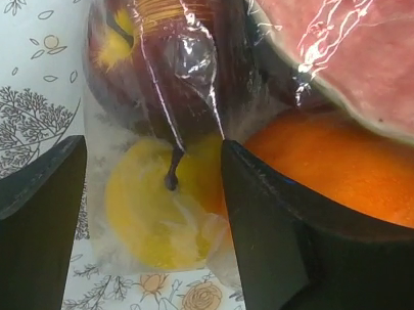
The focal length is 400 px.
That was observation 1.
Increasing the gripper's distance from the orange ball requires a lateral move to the left.
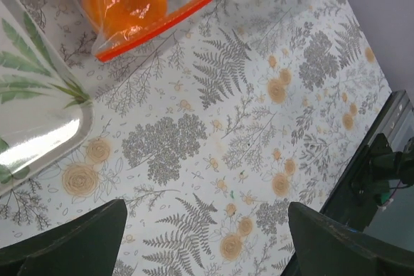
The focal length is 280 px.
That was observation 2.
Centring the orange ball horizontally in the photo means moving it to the right.
